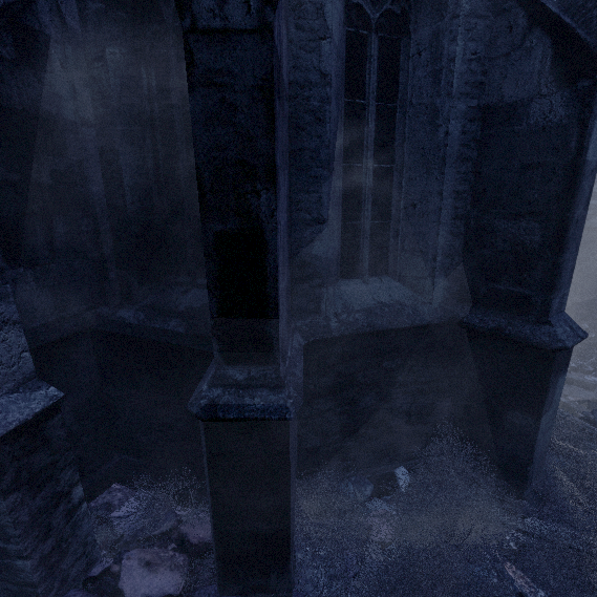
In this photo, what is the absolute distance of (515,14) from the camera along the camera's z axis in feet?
10.8

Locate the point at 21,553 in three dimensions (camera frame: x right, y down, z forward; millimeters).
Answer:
(-2223, 2050, 2662)

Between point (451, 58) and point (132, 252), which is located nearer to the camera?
point (451, 58)

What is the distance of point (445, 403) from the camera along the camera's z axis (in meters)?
4.37

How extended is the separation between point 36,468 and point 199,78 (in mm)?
3227

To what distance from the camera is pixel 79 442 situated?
425 cm

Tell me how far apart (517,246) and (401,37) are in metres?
2.60

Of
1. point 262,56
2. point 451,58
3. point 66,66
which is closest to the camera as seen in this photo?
point 262,56

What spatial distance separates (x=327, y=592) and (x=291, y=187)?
3789 millimetres

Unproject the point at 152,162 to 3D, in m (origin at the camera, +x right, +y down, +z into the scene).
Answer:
(-1.80, -1.68, 4.18)

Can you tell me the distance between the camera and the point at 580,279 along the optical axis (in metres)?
13.9

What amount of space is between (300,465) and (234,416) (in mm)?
2078

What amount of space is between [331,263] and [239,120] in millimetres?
2046

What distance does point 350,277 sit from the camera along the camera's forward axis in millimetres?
4258

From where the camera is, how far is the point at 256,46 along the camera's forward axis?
1915mm

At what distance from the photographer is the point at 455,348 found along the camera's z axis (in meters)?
4.21

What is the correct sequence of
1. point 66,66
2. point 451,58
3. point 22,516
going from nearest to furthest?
point 22,516
point 451,58
point 66,66

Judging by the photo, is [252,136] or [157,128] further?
[157,128]

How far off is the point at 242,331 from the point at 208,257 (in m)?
0.56

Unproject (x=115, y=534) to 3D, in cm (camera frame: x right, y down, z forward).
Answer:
(-207, 268, 376)

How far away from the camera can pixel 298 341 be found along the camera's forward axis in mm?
3428

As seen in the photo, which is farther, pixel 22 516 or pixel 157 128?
pixel 157 128

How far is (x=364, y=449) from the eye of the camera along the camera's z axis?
414cm
